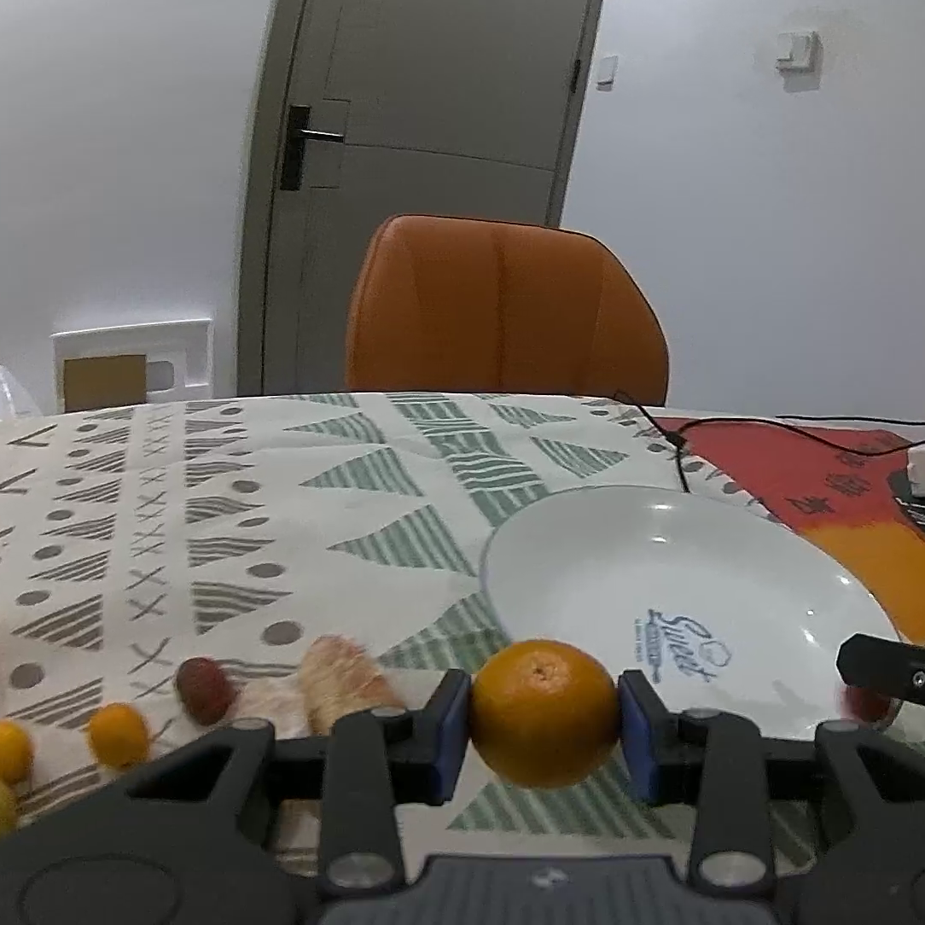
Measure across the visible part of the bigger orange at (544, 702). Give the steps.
Actual size ~ 3.2 cm
Opposite edges: (544, 640), (544, 787)
Apparent size = 787 - 640 = 147 px
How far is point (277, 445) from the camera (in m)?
0.42
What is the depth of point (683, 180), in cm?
123.1
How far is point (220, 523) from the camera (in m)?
0.33
